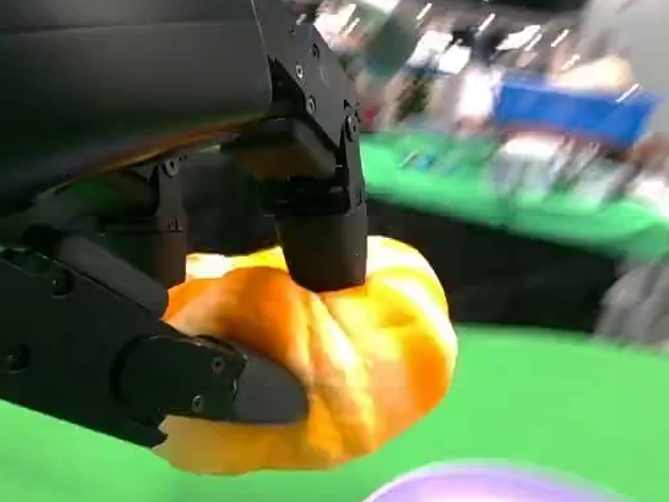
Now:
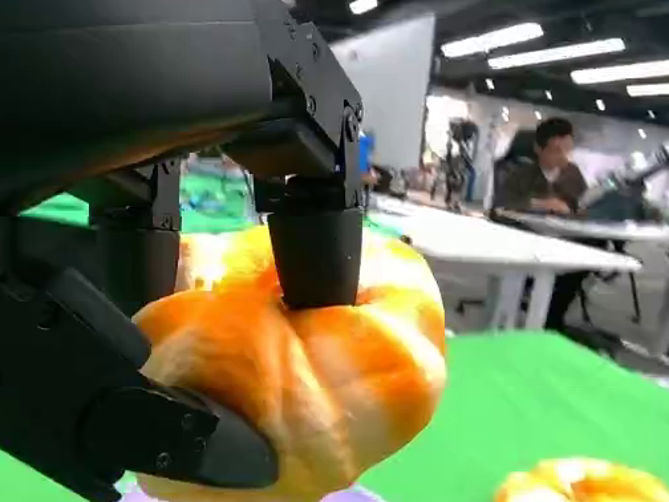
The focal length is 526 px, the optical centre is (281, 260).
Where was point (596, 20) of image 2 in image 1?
out of view
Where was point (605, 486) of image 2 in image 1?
out of view
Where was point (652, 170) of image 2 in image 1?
out of view
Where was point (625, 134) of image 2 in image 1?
out of view
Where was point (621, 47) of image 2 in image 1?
out of view
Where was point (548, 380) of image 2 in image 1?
out of view
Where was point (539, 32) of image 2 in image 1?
out of view
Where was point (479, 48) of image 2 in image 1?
out of view
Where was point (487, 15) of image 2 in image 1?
out of view
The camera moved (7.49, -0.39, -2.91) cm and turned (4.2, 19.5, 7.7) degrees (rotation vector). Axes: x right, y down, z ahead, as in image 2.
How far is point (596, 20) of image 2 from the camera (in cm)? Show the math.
Same point in image 1: out of view, so can't triangulate
Estimated depth ≈ 469.2 cm
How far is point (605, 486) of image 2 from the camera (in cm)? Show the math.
Same point in image 1: out of view, so can't triangulate
Estimated depth ≈ 30.9 cm
